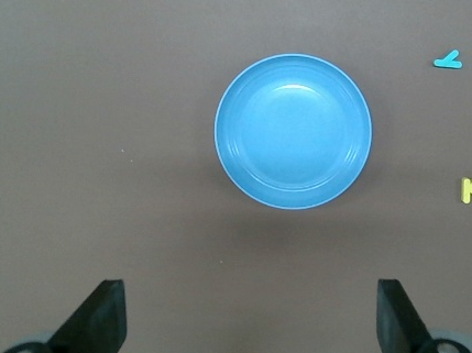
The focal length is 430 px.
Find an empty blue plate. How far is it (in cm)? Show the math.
Pixel: (294, 131)
Endpoints: (213, 131), (372, 131)
Apparent size = 372 - 213 = 159 px
Real size ≈ 19.9 cm
Depth = focal length * real size / apparent size = 430 * 19.9 / 159 = 53.8 cm
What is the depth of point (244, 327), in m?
0.595
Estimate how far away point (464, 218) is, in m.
0.564
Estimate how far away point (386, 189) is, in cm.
56.4
